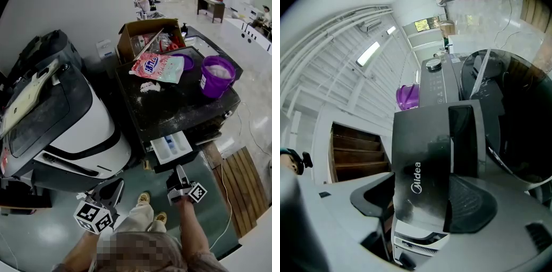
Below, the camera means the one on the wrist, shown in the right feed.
What depth would a depth sensor at the camera report for point (366, 101)? Answer in a sentence.

The range from the camera to point (366, 101) is 1.86 m.

Depth to point (355, 115), please. Answer in a sentence.

The camera's distance to point (355, 115) comes out to 1.39 m.

Measure how far point (355, 115) and point (393, 80) are from each other. Answer in a sentence.

Point (355, 115) and point (393, 80) are 2.27 m apart.

